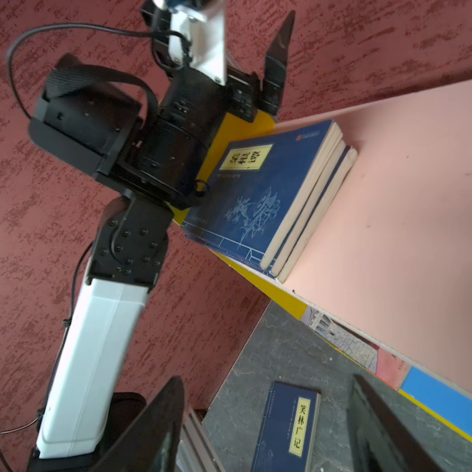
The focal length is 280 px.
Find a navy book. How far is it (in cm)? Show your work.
Pixel: (264, 178)
Edge pixels: (222, 254), (289, 131)
Span in pixels = √((289 - 222)² + (254 - 131)²) = 140 px
True span ≈ 13.2 cm
Distance from the camera = focal length · true span / span in pixels = 280 · 13.2 / 140 = 26.4 cm
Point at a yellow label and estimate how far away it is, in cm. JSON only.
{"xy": [302, 412], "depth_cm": 56.2}
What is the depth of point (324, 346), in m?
0.625
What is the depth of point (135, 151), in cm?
24.3
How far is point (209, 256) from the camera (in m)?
0.740
